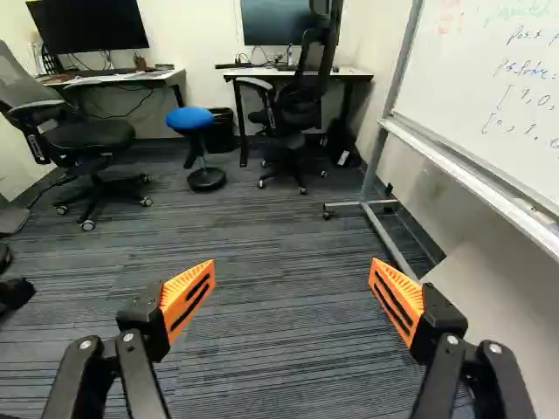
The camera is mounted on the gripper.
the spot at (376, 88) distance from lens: 174.1 centimeters.
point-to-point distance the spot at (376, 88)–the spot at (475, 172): 145.7 centimeters.
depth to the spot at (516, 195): 54.9 centimeters.
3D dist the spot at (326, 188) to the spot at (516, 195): 129.1 centimeters.
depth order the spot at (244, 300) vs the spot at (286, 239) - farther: The spot at (286, 239).
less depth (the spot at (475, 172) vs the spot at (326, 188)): The spot at (475, 172).
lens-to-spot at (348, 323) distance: 94.7 centimeters.
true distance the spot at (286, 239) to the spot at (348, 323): 59.3 centimeters.
